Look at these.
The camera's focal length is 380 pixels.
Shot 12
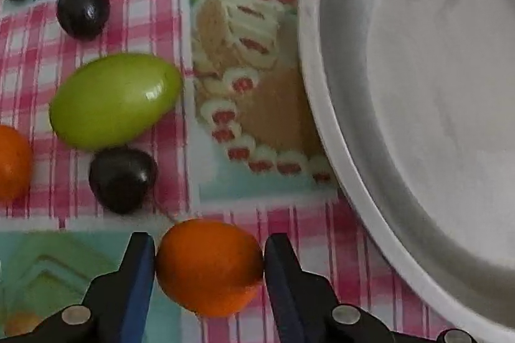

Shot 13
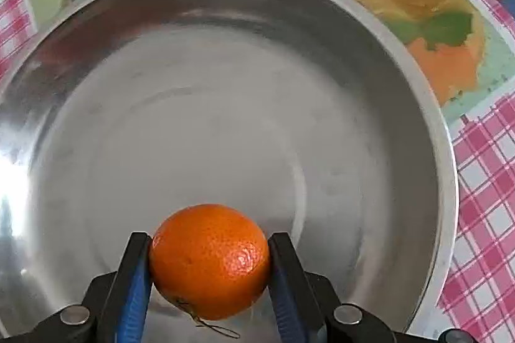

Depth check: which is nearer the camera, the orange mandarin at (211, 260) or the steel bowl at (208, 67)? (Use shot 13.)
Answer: The orange mandarin
